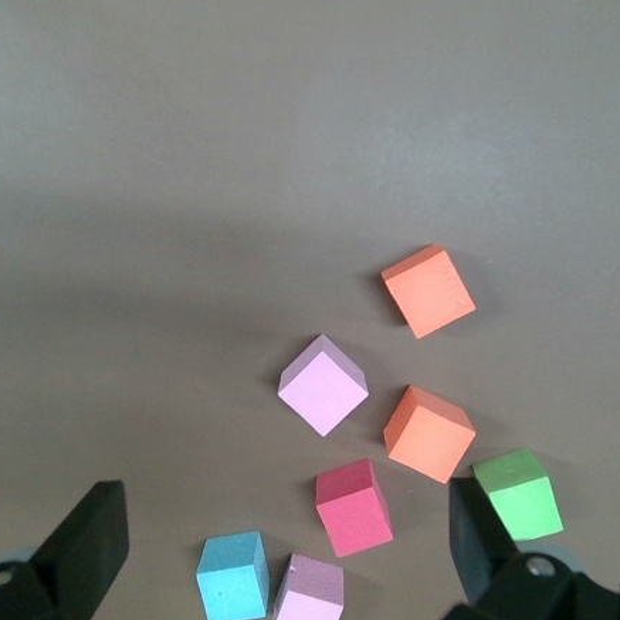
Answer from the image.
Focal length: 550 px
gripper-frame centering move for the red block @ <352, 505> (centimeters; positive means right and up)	4.0, -19.3
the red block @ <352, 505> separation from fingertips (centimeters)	39.6
